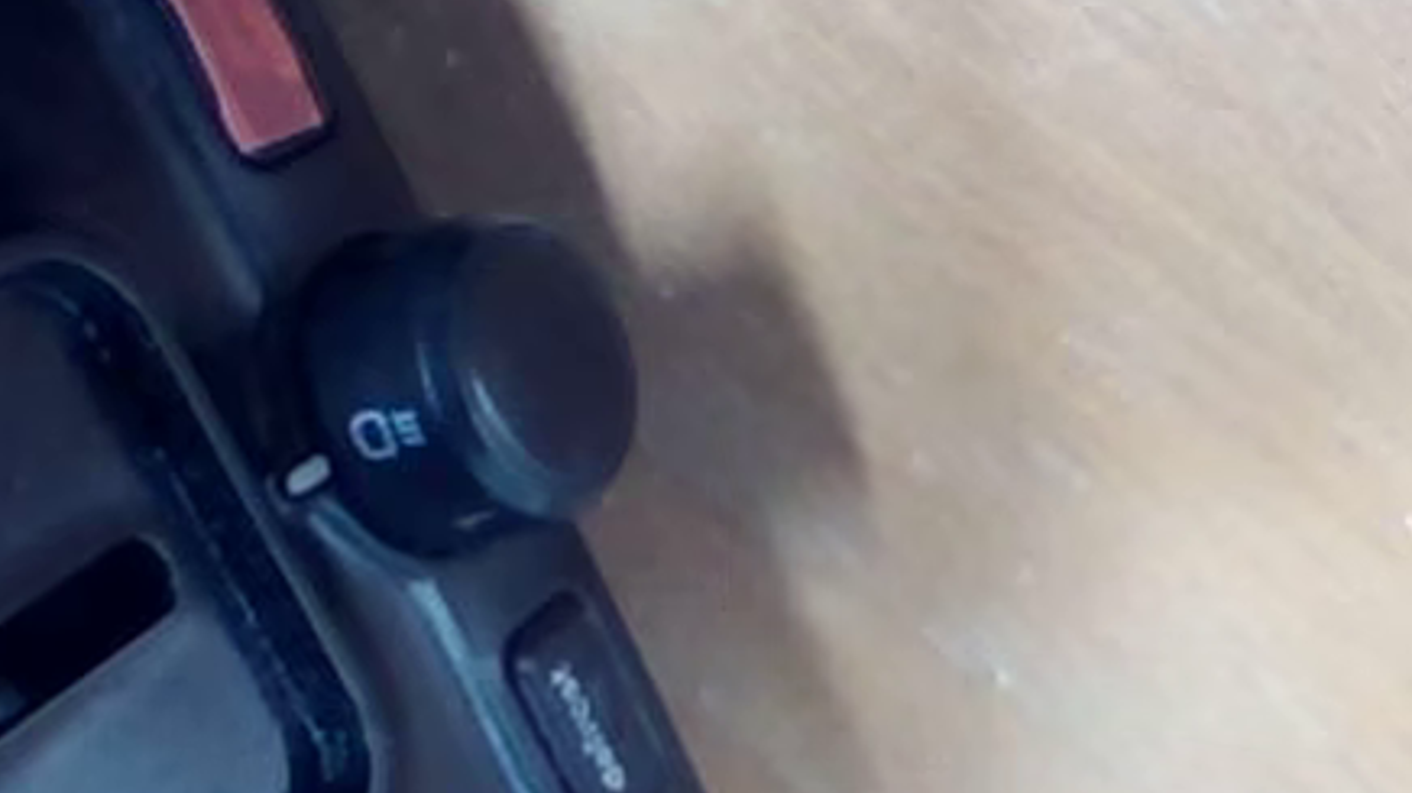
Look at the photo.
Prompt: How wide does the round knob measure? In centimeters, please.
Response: Something like 4 centimetres.

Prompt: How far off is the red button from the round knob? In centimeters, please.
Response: Around 5 centimetres, point to point.

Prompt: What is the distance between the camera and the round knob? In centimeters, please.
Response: It's roughly 25 centimetres from the lens.

